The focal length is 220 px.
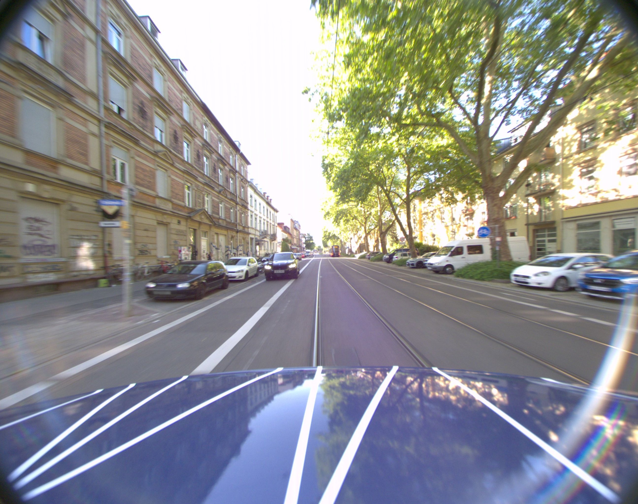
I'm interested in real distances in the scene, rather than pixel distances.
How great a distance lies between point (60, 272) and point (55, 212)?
2.47 m

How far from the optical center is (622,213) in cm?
1566

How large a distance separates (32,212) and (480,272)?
20582mm

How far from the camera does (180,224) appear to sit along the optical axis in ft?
56.5

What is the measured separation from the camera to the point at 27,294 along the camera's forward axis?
8.07 m

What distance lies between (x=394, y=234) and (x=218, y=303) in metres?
51.5

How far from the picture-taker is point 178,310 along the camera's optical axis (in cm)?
730

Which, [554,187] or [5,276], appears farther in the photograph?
[554,187]

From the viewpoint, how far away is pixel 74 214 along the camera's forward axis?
31.8 ft

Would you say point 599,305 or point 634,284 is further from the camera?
point 599,305

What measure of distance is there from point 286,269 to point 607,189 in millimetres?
24122

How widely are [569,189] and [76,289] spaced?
3391 cm

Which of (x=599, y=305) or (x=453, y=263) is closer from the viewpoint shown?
(x=599, y=305)

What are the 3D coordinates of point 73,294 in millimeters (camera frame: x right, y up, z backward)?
(-10488, -1706, -9542)

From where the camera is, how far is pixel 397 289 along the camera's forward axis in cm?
1012

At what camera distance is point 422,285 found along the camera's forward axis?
1154cm

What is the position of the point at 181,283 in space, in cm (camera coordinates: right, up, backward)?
(-485, -102, -784)

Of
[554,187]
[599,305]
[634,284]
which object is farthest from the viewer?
[554,187]

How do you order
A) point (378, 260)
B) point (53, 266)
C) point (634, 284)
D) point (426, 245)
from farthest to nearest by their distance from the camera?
point (426, 245), point (378, 260), point (53, 266), point (634, 284)

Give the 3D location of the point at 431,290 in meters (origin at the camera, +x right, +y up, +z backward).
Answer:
(4.85, -1.58, -9.77)

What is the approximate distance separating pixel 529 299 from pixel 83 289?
61.4 feet

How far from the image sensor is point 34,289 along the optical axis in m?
8.21

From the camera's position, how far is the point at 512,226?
81.6 feet
